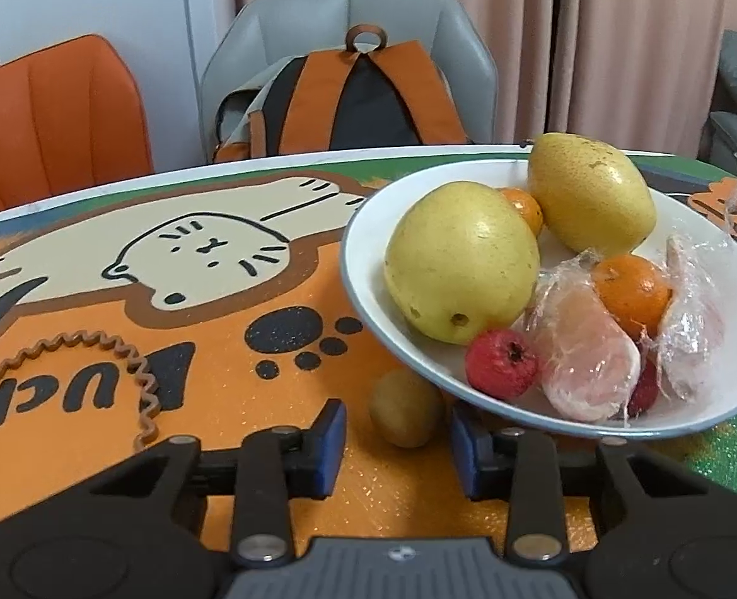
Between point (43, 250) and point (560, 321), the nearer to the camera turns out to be point (560, 321).
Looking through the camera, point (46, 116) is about 71 cm away.
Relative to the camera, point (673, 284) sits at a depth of 16 cm.
